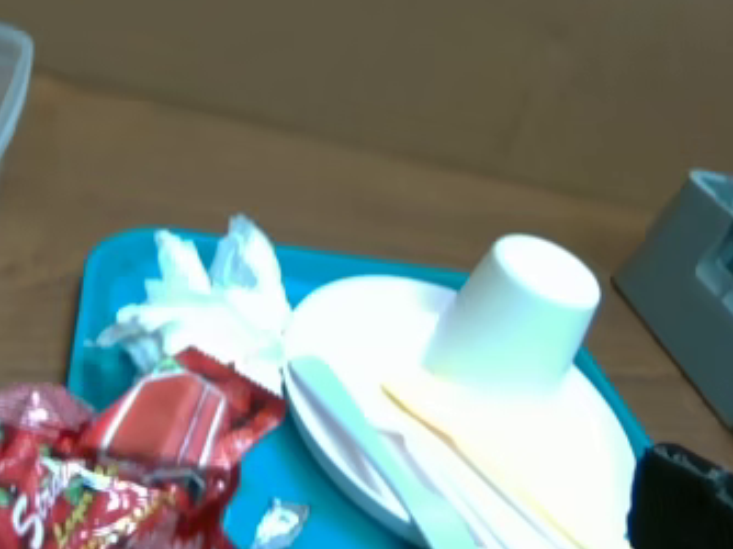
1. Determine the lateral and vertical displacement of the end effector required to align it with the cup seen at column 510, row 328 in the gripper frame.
right: 10.5 centimeters, then down: 13.1 centimeters
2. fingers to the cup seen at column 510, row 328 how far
approximately 27.6 centimeters
